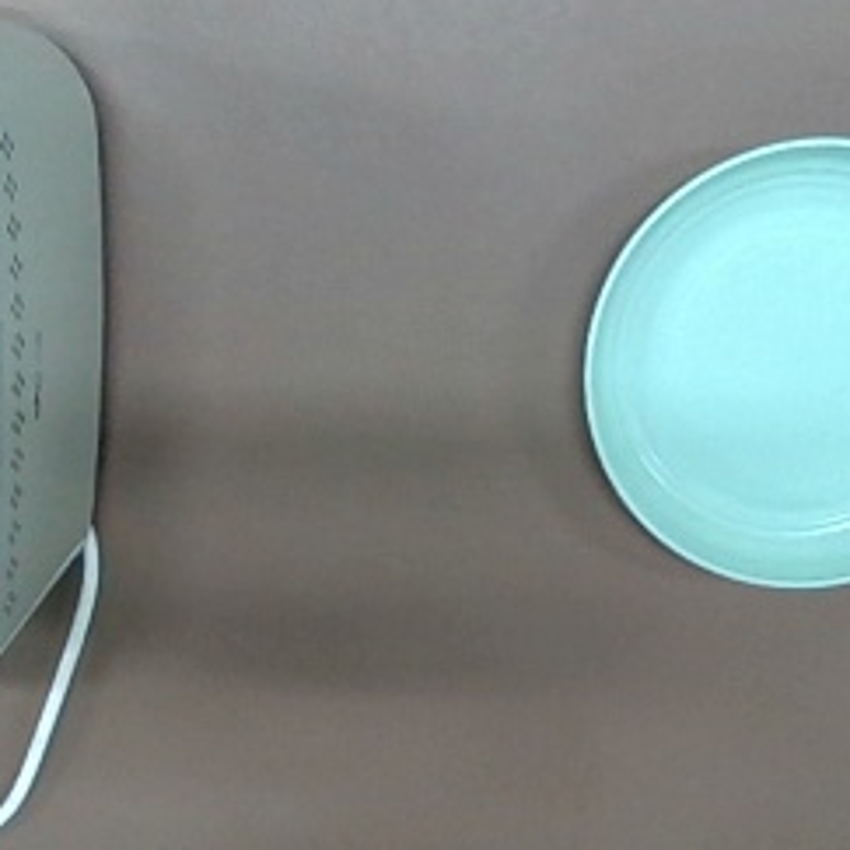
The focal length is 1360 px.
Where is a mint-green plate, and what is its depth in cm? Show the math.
Location: (813, 351)
Edges: (813, 141), (813, 585)
Size in pixels = 585 - 141 = 444 px
Actual size ≈ 19.8 cm
Distance from the camera = focal length × actual size / size in pixels = 1360 × 19.8 / 444 = 60.6 cm
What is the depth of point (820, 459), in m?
0.614
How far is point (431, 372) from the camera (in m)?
0.610
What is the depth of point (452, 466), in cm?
62.0
